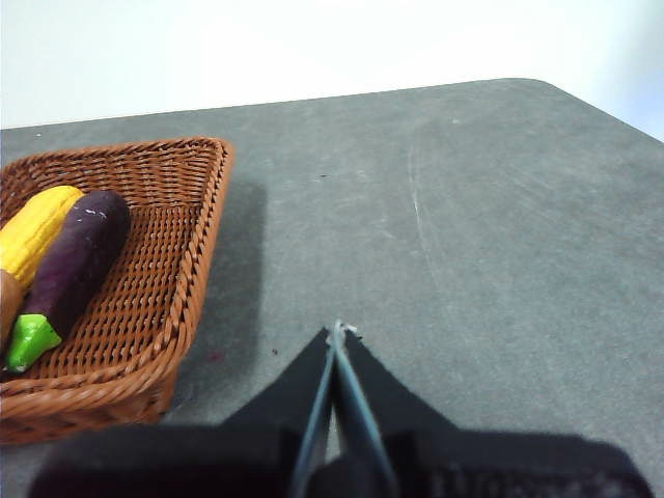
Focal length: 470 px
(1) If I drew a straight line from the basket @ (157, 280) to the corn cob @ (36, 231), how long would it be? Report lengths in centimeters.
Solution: Approx. 8.7cm
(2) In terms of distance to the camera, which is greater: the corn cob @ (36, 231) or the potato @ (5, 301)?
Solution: The corn cob
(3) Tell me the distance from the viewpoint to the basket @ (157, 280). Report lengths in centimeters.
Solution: Approx. 33.8cm
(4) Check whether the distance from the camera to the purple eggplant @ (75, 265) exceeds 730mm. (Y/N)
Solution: N
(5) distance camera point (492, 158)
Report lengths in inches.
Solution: Approx. 19.6in
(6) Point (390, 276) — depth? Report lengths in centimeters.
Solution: Approx. 33.9cm
